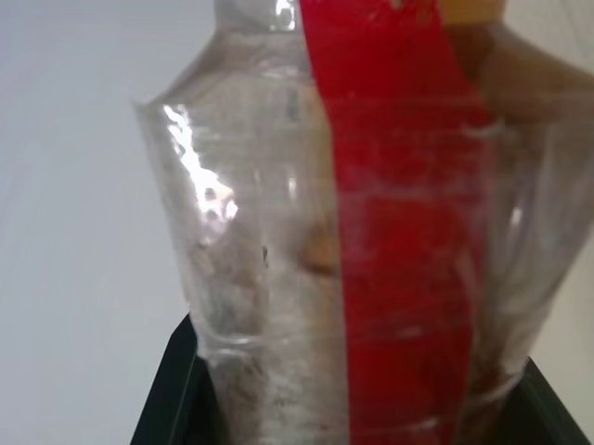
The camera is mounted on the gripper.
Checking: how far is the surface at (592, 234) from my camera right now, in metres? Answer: Approx. 0.140 m
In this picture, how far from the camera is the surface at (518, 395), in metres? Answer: Approx. 0.069 m
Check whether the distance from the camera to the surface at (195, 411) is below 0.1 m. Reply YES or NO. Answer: YES
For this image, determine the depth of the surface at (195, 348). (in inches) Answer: Approx. 2.7 in
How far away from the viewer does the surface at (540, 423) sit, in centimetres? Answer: Approx. 6.3 cm
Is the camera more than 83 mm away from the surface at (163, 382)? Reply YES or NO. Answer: NO
